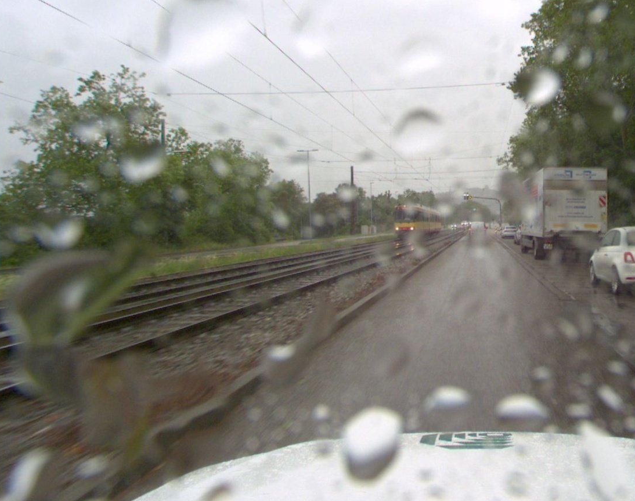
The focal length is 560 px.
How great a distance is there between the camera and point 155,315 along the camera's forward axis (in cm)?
1048

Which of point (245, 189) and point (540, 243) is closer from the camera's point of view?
point (540, 243)

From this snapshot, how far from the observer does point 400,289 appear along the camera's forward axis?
13154mm

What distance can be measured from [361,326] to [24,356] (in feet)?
13.4

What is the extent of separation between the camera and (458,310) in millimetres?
9579

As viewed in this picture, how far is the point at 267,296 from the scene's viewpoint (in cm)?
1311

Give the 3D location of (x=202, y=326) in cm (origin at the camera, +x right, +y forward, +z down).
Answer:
(-150, 875, 104)

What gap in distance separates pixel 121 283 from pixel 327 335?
10.7 meters

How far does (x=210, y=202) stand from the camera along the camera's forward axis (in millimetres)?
74279

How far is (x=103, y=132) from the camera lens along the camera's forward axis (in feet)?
145

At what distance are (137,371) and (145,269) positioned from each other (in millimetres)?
13361

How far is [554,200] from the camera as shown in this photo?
810 inches

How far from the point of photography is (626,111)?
33475 mm

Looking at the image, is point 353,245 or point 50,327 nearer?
point 50,327

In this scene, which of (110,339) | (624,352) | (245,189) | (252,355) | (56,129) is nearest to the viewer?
(252,355)

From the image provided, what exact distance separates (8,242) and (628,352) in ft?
114

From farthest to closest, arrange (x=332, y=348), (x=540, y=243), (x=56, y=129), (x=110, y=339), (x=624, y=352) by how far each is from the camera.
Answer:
(x=56, y=129), (x=540, y=243), (x=624, y=352), (x=110, y=339), (x=332, y=348)

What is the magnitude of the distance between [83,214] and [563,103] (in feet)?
119

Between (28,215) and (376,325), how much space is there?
1468 inches

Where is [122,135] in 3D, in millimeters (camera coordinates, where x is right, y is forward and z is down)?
(-12929, 43795, -8063)

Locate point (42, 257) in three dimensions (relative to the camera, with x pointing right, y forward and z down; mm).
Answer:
(-15422, 38580, 291)

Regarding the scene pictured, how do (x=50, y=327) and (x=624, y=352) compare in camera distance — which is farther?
(x=624, y=352)

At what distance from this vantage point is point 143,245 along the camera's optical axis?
5099 cm
